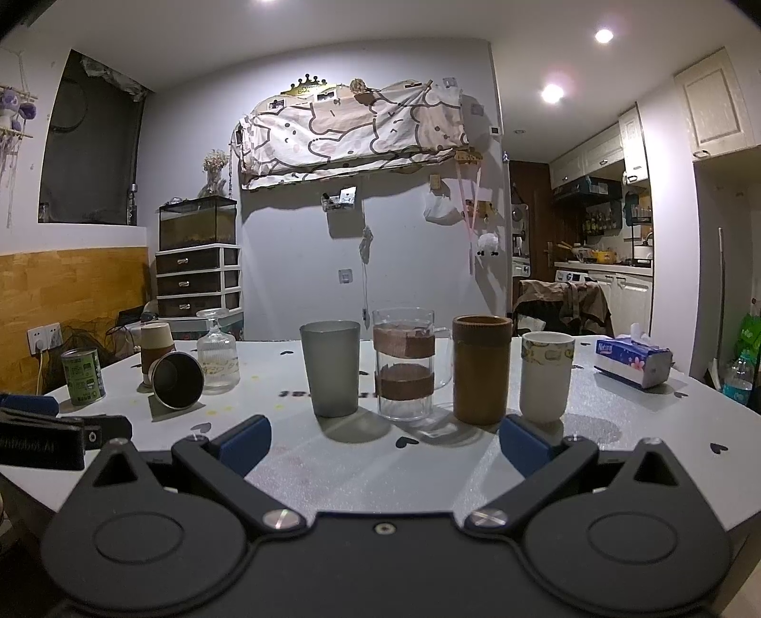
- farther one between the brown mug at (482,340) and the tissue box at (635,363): The tissue box.
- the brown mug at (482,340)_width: 65mm.
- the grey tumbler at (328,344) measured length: 123mm.
